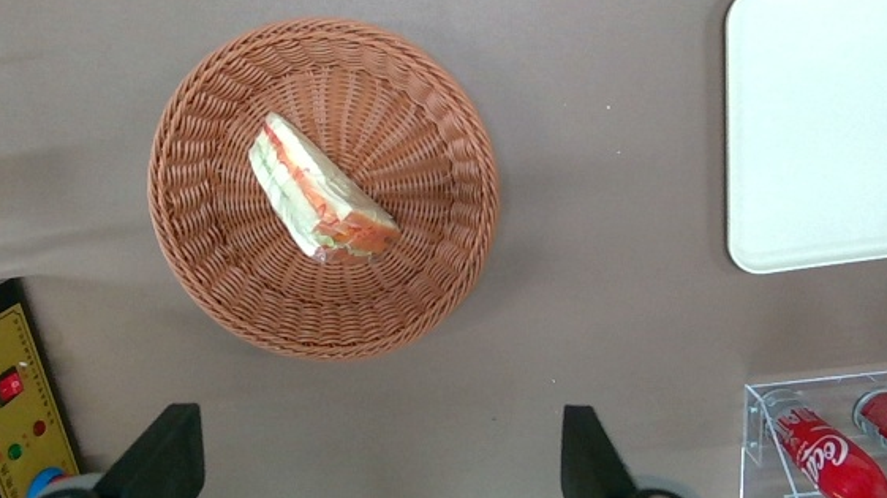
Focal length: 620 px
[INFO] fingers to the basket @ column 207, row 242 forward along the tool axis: 15.4 inches.
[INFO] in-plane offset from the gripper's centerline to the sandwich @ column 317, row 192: 2.9 inches left, 0.9 inches up.
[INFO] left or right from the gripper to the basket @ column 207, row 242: Left.
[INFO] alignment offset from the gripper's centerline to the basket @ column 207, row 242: 7.4 inches left, 1.3 inches down.
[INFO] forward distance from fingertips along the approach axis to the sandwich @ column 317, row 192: 11.9 inches.
